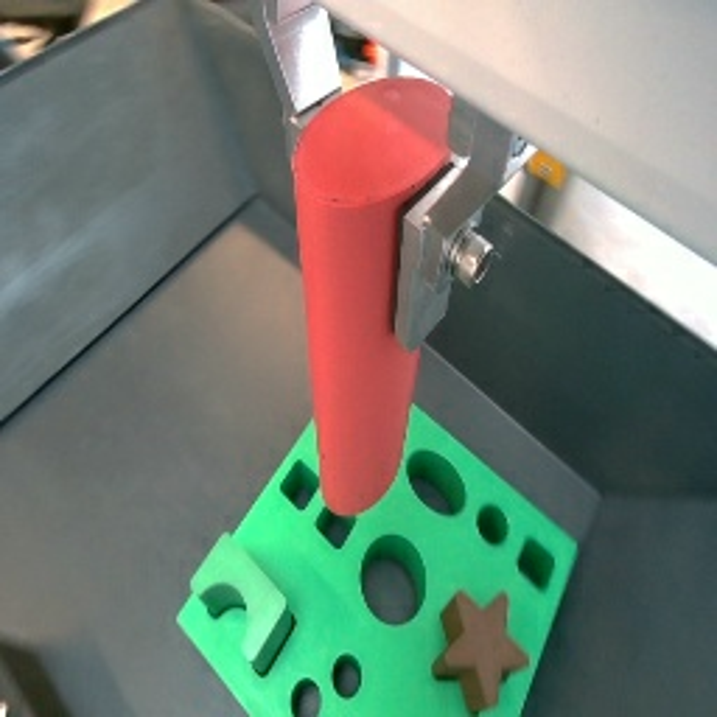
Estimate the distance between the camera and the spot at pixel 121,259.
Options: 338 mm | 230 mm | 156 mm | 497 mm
497 mm
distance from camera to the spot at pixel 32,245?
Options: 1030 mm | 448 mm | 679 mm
448 mm
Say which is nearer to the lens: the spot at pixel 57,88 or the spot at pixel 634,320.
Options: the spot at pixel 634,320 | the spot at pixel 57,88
the spot at pixel 634,320
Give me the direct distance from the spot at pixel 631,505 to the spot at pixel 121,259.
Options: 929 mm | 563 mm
563 mm
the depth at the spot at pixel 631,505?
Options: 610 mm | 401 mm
401 mm
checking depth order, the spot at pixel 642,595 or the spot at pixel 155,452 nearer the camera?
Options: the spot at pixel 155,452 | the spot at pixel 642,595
the spot at pixel 642,595
